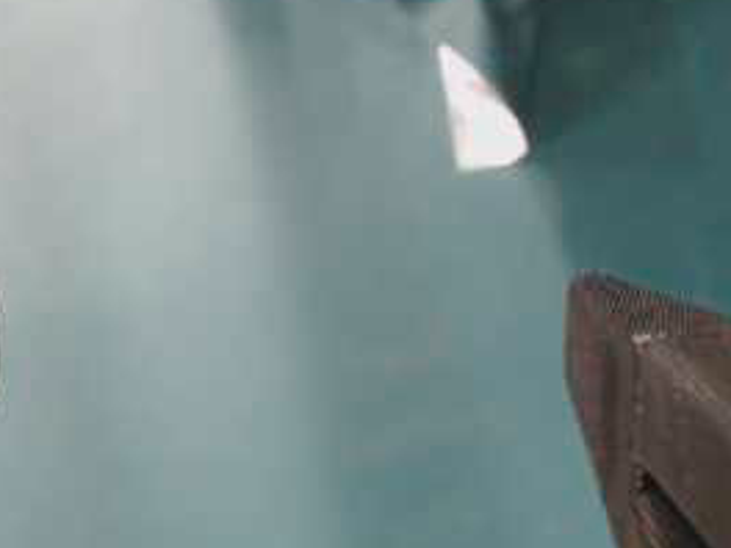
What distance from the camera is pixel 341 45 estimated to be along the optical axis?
0.40 meters

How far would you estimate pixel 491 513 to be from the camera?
358 mm

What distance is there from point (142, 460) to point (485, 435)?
0.235ft

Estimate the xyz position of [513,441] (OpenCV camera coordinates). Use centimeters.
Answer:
(2.9, 3.3, 36.2)

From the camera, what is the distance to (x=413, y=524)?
1.181 ft

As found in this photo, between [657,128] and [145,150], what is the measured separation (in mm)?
111

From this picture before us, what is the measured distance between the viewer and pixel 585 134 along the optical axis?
1.247 ft

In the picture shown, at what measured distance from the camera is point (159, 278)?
0.39 m

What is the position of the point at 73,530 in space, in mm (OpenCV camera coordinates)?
(-61, 53, 372)

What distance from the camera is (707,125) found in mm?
376

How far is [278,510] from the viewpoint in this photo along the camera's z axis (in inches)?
14.40

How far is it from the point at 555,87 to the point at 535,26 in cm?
1.4

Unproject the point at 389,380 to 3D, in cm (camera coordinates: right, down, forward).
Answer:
(0.5, 2.2, 37.0)

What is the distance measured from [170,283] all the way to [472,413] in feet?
0.23

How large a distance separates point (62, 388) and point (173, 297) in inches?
1.21

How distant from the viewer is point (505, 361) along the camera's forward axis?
1.205 feet

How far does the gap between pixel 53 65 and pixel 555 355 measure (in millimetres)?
134

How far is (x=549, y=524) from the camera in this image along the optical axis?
35.5 cm
